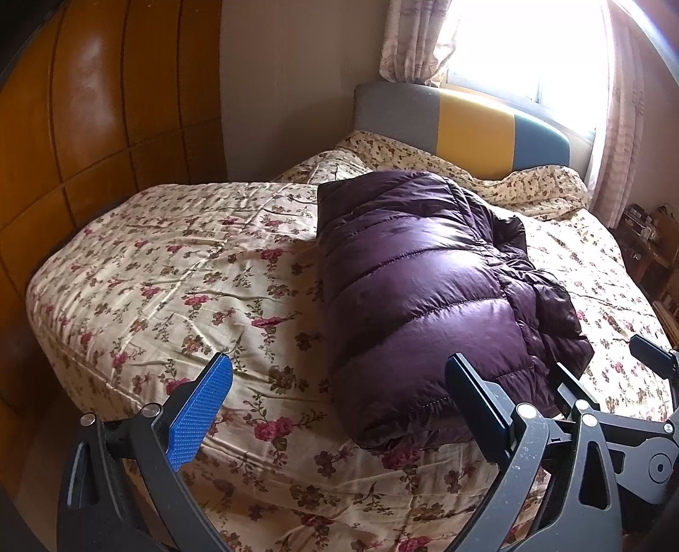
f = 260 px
depth of the dark purple puffer jacket at (420, 285): 7 in
the spot at pixel (301, 425) distance from viewpoint: 7 in
distance from the spot at pixel (393, 226) to the spot at pixel (432, 333): 5 in
flowered bedspread position in the image: (170, 272)
